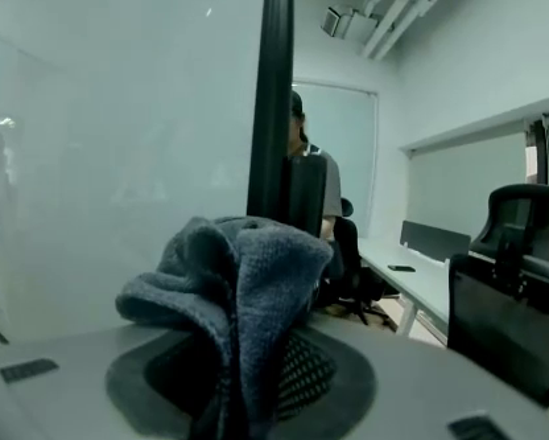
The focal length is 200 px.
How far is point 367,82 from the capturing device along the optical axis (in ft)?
6.12

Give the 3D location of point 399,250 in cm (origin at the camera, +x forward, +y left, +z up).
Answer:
(158.3, -105.6, -26.0)

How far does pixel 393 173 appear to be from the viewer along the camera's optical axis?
78.16 inches

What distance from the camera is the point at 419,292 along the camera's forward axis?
2.692ft

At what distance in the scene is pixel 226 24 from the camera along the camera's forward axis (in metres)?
0.10

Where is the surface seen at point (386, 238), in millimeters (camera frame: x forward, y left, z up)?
(2073, -1212, -206)

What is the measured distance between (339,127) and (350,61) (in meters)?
0.83

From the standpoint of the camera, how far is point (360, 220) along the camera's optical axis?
2069 millimetres

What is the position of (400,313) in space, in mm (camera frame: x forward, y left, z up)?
(1795, -1284, -938)

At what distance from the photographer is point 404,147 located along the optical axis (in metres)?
1.88

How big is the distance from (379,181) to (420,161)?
47.1cm

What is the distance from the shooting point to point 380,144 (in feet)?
6.40

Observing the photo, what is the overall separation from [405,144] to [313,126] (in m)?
1.00

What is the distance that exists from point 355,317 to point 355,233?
2.888 feet

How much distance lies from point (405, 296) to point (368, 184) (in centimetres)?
139.1

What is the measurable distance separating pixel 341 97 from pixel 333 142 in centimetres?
51.7

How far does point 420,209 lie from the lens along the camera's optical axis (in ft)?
5.97

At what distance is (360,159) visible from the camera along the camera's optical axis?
1982 mm
